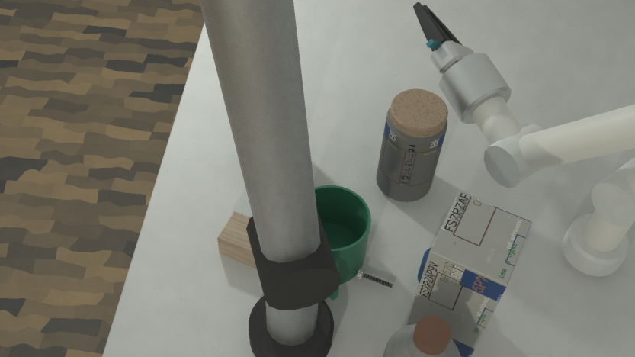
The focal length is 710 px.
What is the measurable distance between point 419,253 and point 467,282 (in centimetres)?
21.8

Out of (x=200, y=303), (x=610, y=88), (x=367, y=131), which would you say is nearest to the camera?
(x=200, y=303)

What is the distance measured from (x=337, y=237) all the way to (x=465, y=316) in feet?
0.73

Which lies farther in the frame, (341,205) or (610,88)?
(610,88)

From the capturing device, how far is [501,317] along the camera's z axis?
2.621 ft

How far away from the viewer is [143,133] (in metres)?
2.02

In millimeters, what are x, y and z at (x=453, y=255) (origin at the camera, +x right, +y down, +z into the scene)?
(119, 67, 620)

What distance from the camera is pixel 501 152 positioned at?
0.79 m

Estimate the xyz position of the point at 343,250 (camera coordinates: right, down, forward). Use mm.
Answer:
(28, 77, 758)

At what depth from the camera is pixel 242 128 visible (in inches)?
18.24

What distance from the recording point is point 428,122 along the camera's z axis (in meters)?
0.79

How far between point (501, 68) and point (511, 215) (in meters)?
0.46

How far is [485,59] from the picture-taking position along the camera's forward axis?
0.83 meters

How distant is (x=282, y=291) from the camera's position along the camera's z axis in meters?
0.61

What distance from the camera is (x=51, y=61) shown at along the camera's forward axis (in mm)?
2178

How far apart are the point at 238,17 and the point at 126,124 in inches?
68.03
